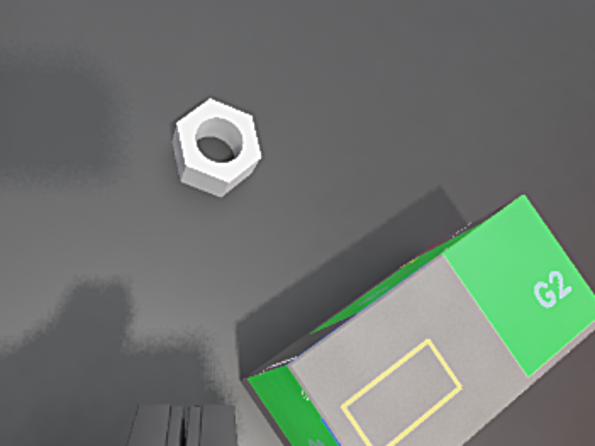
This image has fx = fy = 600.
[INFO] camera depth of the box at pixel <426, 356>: 199 millimetres
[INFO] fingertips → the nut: 180 millimetres
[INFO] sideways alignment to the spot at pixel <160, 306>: 25 millimetres left
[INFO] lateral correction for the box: Right
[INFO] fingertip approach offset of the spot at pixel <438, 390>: 64 millimetres
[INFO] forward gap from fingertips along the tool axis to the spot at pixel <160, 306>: 119 millimetres
